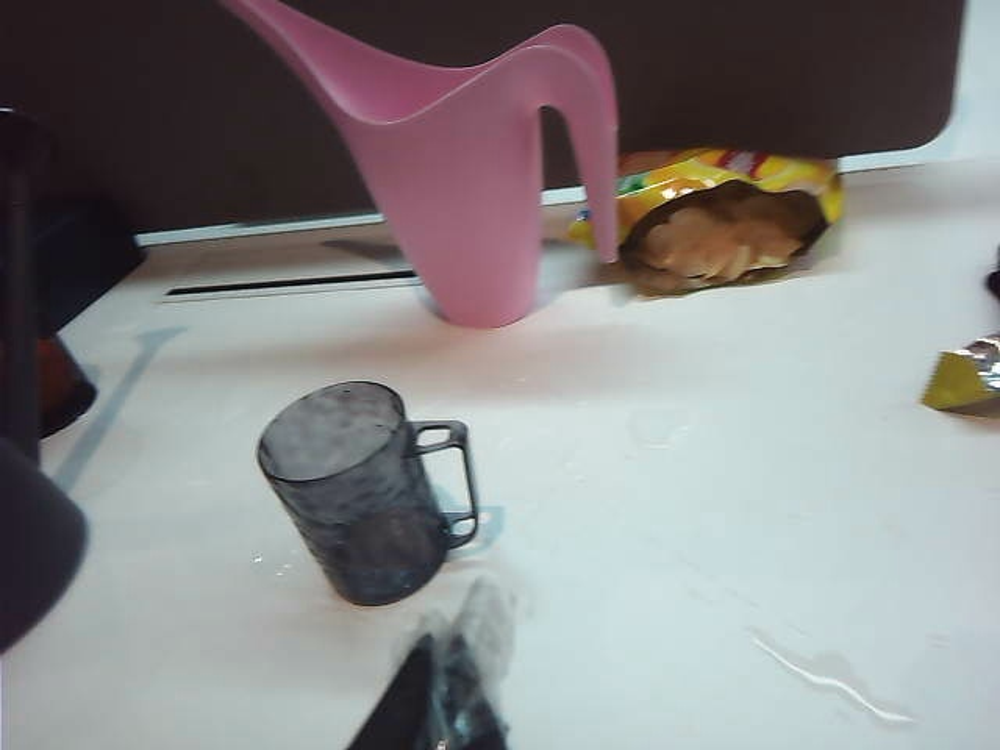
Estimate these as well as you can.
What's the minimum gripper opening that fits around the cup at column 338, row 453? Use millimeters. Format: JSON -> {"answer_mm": 96}
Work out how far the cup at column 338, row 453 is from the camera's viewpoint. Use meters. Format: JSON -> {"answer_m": 0.373}
